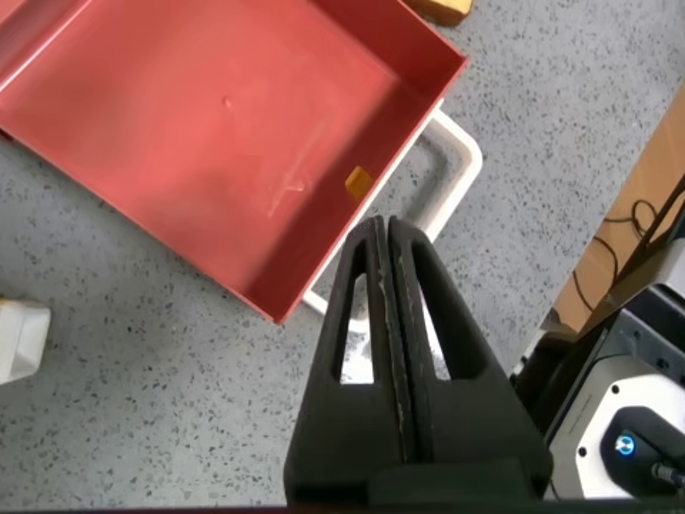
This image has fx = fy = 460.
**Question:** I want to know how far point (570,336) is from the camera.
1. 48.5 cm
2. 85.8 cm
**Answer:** 1. 48.5 cm

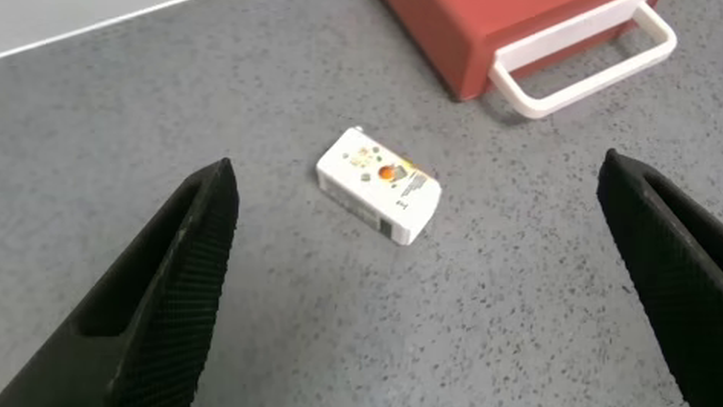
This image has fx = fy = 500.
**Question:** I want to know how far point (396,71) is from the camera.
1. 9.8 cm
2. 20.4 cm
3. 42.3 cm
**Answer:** 3. 42.3 cm

